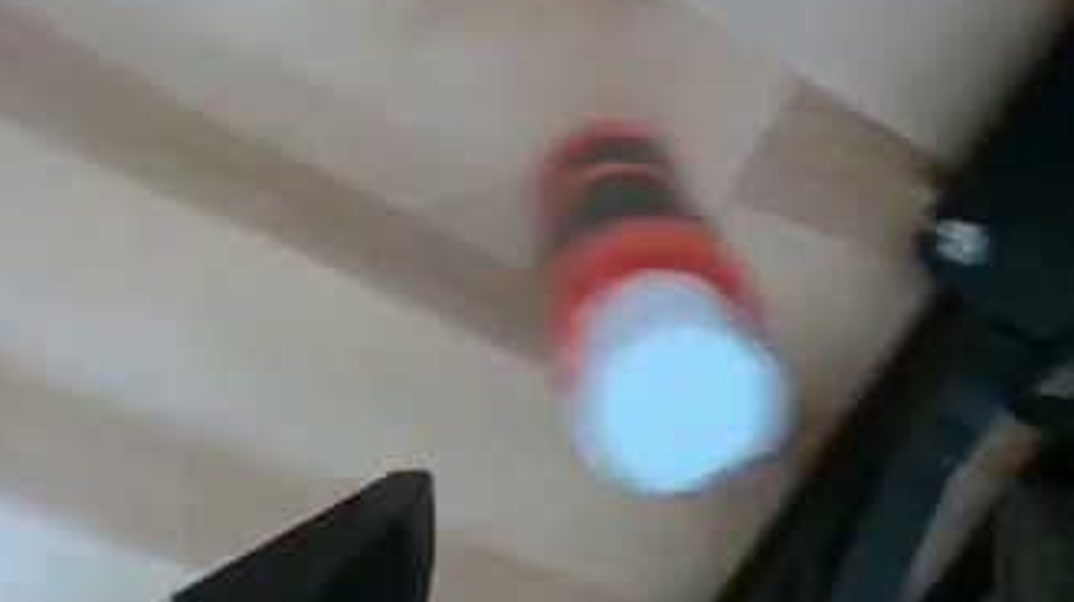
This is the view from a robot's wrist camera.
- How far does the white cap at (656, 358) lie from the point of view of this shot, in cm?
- 14.9 cm
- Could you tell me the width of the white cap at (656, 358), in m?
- 0.029 m
